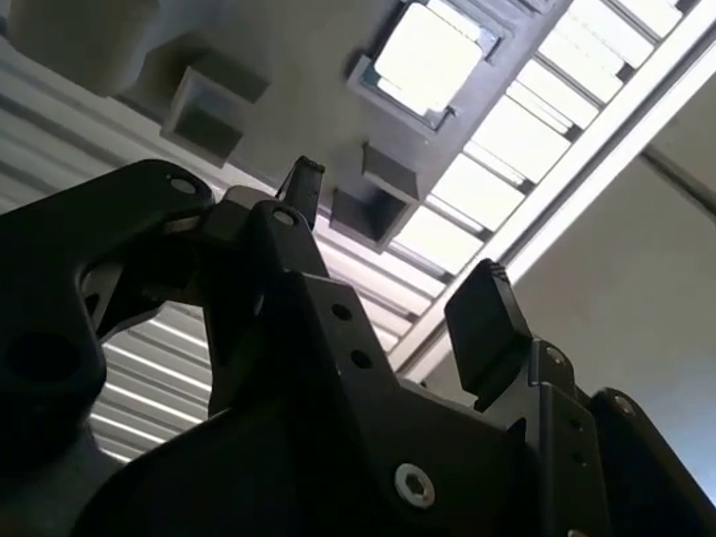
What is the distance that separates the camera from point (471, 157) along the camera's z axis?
0.30 m

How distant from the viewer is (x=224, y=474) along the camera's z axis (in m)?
0.06

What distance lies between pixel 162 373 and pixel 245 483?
0.36 m

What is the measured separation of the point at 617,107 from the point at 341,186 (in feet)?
0.53

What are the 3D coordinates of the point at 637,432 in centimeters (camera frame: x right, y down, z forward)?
(5.6, 3.3, 10.2)

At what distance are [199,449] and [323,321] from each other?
0.084ft

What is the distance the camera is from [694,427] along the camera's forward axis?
1678 mm

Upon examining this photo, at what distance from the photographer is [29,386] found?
0.06 meters

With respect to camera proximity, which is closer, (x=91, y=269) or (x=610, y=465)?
(x=91, y=269)

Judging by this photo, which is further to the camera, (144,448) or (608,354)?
(608,354)

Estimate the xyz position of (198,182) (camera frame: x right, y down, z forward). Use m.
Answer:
(-0.033, -0.018, 0.109)

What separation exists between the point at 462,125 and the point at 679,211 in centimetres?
120.2

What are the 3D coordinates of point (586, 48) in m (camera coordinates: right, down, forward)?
(0.119, -0.115, 0.262)

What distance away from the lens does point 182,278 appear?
100 mm

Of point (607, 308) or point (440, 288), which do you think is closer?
point (440, 288)

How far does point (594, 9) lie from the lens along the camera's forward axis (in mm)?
252

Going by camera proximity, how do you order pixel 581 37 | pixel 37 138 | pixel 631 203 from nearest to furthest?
1. pixel 581 37
2. pixel 37 138
3. pixel 631 203

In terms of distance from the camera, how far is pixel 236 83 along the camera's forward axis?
0.25 meters

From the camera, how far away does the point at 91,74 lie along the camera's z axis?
0.14 metres

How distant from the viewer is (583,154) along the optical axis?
0.29 meters

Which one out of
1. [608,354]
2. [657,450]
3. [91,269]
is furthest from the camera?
[608,354]

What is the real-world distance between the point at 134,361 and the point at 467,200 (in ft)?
0.88

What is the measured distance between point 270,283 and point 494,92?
0.716 feet
